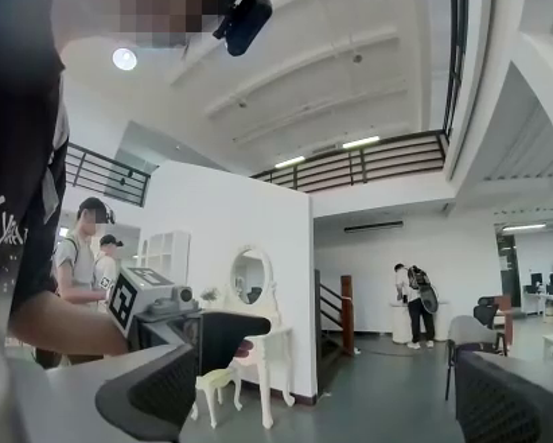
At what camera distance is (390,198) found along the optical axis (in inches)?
113.19

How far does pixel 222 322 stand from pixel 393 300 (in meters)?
4.105

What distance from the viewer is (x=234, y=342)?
0.268 m

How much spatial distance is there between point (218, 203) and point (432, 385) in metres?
3.295

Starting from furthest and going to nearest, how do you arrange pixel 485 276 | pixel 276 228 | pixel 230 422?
1. pixel 485 276
2. pixel 276 228
3. pixel 230 422

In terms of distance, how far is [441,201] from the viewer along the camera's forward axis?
8.148ft

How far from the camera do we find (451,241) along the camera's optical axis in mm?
3008

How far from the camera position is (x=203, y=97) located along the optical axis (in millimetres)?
5656

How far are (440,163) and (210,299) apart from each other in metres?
3.811

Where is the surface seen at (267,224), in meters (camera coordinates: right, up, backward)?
(-0.100, -0.026, -2.188)

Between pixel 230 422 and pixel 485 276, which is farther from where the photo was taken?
pixel 485 276

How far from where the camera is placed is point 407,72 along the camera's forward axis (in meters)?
3.680

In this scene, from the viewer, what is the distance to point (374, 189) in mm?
3070

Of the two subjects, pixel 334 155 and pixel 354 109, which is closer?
pixel 334 155

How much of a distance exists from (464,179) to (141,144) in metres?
7.395

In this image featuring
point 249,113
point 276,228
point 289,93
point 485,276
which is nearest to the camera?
point 276,228

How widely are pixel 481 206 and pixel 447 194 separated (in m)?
1.483

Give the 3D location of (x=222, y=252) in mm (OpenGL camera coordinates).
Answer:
(-652, -359, -2461)

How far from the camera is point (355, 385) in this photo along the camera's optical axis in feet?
5.380

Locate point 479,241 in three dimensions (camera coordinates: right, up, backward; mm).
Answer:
(3791, -243, -2686)

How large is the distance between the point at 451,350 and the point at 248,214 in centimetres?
240.5

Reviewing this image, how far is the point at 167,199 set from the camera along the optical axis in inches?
143.89

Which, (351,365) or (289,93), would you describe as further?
(289,93)
